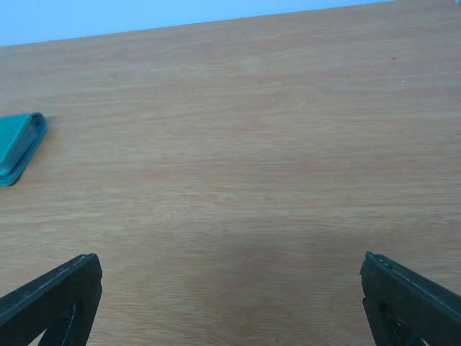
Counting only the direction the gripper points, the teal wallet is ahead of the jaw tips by 0.161 m.
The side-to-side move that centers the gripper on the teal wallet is 0.180 m left.
